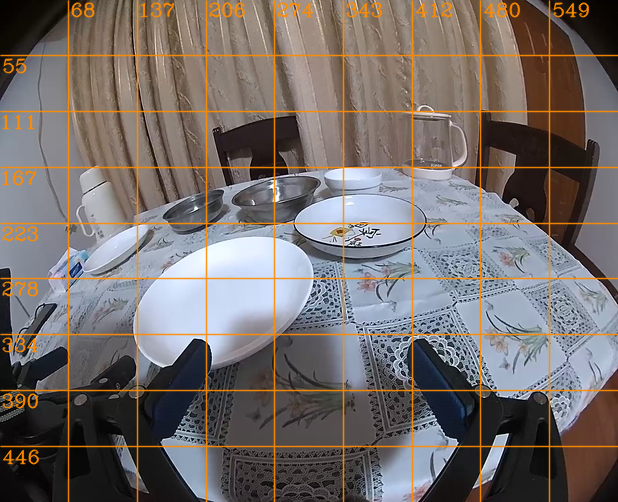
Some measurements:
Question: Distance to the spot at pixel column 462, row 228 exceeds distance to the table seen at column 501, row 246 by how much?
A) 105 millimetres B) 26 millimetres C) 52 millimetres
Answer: C

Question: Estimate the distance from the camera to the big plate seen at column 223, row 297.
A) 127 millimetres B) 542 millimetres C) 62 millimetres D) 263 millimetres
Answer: D

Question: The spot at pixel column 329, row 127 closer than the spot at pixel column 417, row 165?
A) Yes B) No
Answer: B

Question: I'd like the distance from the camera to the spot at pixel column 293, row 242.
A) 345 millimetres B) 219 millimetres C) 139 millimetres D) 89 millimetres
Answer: A

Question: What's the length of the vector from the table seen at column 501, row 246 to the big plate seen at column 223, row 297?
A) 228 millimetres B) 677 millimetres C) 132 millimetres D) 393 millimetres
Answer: D

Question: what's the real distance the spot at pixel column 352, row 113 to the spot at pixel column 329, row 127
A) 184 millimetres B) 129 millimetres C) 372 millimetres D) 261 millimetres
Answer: B

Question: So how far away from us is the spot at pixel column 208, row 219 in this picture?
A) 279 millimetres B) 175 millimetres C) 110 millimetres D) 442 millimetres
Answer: D

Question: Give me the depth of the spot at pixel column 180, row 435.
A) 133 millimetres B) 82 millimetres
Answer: A

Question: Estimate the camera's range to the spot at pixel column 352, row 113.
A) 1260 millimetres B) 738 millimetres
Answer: B

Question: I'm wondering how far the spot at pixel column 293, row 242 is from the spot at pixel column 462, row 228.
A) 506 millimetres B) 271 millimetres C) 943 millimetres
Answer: B

